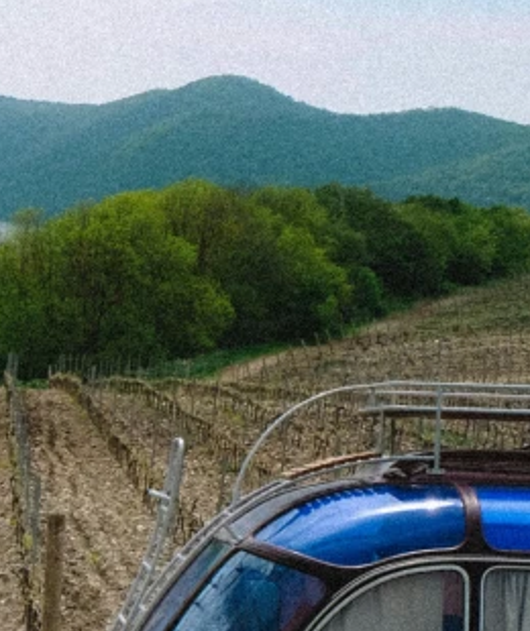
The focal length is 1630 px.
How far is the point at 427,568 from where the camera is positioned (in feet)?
21.7

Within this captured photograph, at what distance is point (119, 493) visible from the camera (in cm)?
2817

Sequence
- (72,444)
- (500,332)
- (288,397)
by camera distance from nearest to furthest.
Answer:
1. (72,444)
2. (288,397)
3. (500,332)

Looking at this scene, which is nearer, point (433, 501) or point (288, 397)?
point (433, 501)

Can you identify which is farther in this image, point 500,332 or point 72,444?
point 500,332

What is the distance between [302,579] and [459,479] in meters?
0.82

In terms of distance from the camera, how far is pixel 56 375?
66335 mm

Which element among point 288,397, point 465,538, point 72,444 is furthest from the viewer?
point 288,397

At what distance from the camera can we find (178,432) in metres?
37.2

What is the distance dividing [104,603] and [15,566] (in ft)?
10.4

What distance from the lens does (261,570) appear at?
6829 millimetres

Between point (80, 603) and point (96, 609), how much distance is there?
0.41 meters

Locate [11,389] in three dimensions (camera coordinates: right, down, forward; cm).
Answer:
(-796, 235, 5153)

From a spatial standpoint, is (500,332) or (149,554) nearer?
(149,554)

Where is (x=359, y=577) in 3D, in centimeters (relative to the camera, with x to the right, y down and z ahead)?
(39, 107, 661)

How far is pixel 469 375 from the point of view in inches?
2191

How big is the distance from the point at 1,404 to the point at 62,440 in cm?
1153

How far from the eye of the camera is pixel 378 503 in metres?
6.79

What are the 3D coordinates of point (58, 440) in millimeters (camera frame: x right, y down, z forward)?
(-4972, 3026, 39359)

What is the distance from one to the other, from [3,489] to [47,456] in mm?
6444

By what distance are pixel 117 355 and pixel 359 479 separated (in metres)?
73.6

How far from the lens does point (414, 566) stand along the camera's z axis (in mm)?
6602

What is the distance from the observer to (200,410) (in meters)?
45.6
